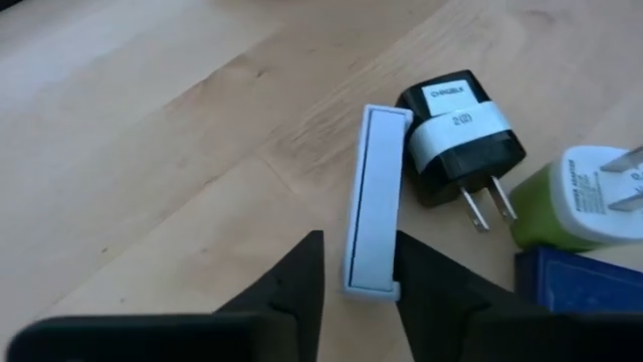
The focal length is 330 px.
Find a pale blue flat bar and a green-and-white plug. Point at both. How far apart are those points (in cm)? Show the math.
Pale blue flat bar: pixel (374, 191), depth ≈ 9.6 cm
Green-and-white plug: pixel (578, 196), depth ≈ 9.7 cm
Gap in the image plane ≈ 6.2 cm
Depth gap = 9.7 - 9.6 = 0.1 cm
Distance = √(gap in the image plane² + depth gap²) = √(6.2² + 0.1²) = 6.2 cm
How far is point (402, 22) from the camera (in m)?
0.170
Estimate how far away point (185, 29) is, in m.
0.170
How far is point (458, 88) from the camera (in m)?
0.115
